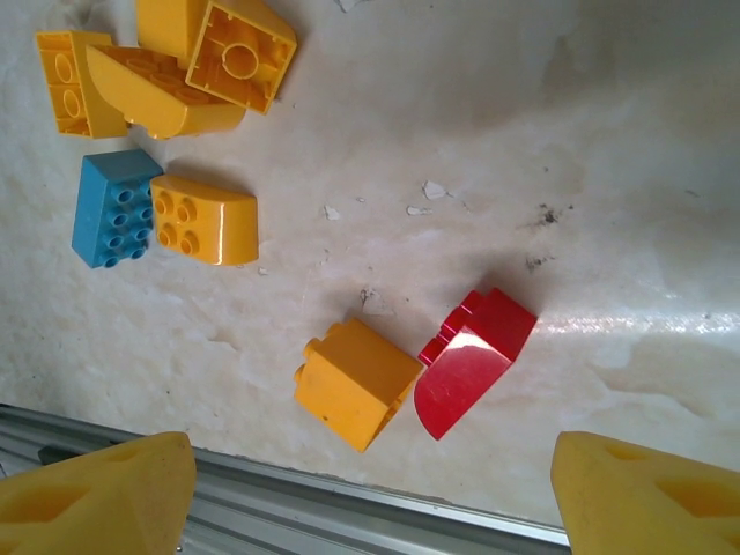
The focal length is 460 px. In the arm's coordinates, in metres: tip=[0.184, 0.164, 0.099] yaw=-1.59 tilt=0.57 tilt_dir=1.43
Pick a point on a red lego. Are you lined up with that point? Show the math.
Red lego: at (479, 341)
Spot straight below the gripper: (476, 332)
Gap right in the picture ~ 0.002 m
Gap up in the picture ~ -0.002 m
Picture right, in the arm's axes = (cos(yaw), sin(yaw)) = (cos(-1.59), sin(-1.59)) = (-0.019, -1.000)
Picture up, in the arm's axes = (-sin(yaw), cos(yaw)) = (1.000, -0.019)
Move = gap right * picture right + gap up * picture up = 0.002 * (-0.019, -1.000) + (-0.002) * (1.000, -0.019) = (-0.002, -0.002) m
New position = tip + move = (0.184, 0.164) + (-0.002, -0.002) = (0.182, 0.162) m
Length of the move = sqrt((-0.002)**2 + (-0.002)**2) = 0.003 m
Lined up (within 0.02 m)? 0.003 < 0.02, so yes
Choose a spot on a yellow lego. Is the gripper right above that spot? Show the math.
Yellow lego: at (355, 378)
Spot straight below the gripper: (476, 332)
Gap right in the picture ~ -0.045 m
Gap up in the picture ~ -0.033 m
Picture right, in the arm's axes = (cos(yaw), sin(yaw)) = (cos(-1.59), sin(-1.59)) = (-0.019, -1.000)
Picture up, in the arm's axes = (-sin(yaw), cos(yaw)) = (1.000, -0.019)
Move = gap right * picture right + gap up * picture up = -0.045 * (-0.019, -1.000) + (-0.033) * (1.000, -0.019) = (-0.032, 0.046) m
New position = tip + move = (0.184, 0.164) + (-0.032, 0.046) = (0.152, 0.210) m
Length of the move = sqrt((-0.032)**2 + 0.046**2) = 0.056 m
Lined up (within 0.02 m)? 0.056 >= 0.02, so no
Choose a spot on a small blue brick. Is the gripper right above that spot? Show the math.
Small blue brick: at (113, 214)
Spot straight below the gripper: (476, 332)
Gap right in the picture ~ -0.190 m
Gap up in the picture ~ 0.014 m
Picture right, in the arm's axes = (cos(yaw), sin(yaw)) = (cos(-1.59), sin(-1.59)) = (-0.019, -1.000)
Picture up, in the arm's axes = (-sin(yaw), cos(yaw)) = (1.000, -0.019)
Move = gap right * picture right + gap up * picture up = -0.190 * (-0.019, -1.000) + 0.014 * (1.000, -0.019) = (0.018, 0.190) m
New position = tip + move = (0.184, 0.164) + (0.018, 0.190) = (0.202, 0.354) m
Length of the move = sqrt(0.018**2 + 0.190**2) = 0.191 m
Lined up (within 0.02 m)? 0.191 >= 0.02, so no
